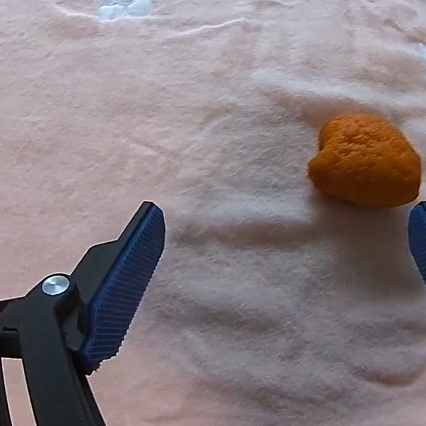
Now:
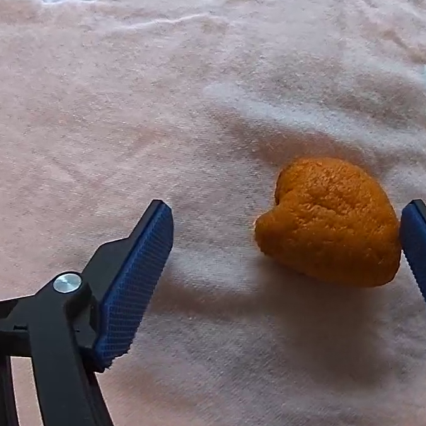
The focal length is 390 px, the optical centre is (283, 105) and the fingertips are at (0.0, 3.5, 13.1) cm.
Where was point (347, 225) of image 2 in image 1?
[376, 153]
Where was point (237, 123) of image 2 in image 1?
[282, 96]
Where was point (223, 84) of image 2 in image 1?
[266, 69]
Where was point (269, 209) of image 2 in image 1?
[316, 154]
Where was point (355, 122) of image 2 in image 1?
[371, 89]
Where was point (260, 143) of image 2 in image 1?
[302, 109]
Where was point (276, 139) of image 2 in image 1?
[314, 106]
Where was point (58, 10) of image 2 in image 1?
[117, 25]
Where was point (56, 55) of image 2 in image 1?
[124, 60]
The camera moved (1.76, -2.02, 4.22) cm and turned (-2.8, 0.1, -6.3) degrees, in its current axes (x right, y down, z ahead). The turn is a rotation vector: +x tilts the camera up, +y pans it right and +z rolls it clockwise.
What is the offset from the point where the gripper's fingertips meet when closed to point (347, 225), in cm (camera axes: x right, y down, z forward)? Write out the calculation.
Match in image 1: (376, 153)
Lens distortion: small
Corrected for the turn = (376, 153) rotated by (2.8, -0.1, 6.3) degrees = (370, 144)
Shift in y = 144 - 225 = -81 px
Pixels from centre = 144 - 105 = 39 px
Depth = (focal length * move down - pixels from centre * move ahead) / shift = (390 * (-2.02) - 39 * 4.22) / (-81) = (-787.8 - 164.58) / (-81) = -952.38 / (-81) = 11.8 cm
Right of the camera: about 2.0 cm
Down from the camera: about 3.8 cm
Offset = (right, down, depth) - fingertips = (2.0, 3.8, 11.8) - (0.0, 3.5, 13.1) = (2.0, 0.3, -1.3) cm
Between the fingers? maybe
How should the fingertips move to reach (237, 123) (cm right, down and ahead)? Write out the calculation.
Match in image 1: (282, 96)
Lens distortion: small
Corrected for the turn = (282, 96) rotated by (2.8, -0.1, 6.3) degrees = (283, 77)
Shift in x = 283 - 237 = 46 px
Pixels from centre = 283 - 283 = 0 px
Depth = (focal length * move right - pixels from centre * move ahead) / shift = (390 * 1.76 - 0 * 4.22) / 46 = (686.4 - 0) / 46 = 686.4 / 46 = 14.9 cm
Right of the camera = (x - centre x) * depth / focal length = (237 - 283) * 14.9 / 390 = -1.8 cm
Down from the camera = (y - centre y) * depth / focal length = (123 - 105) * 14.9 / 390 = 0.7 cm
Offset = (right, down, depth) - fingertips = (-1.8, 0.7, 14.9) - (0.0, 3.5, 13.1) = (-1.8, -2.8, 1.8) cm
Between the fingers? no
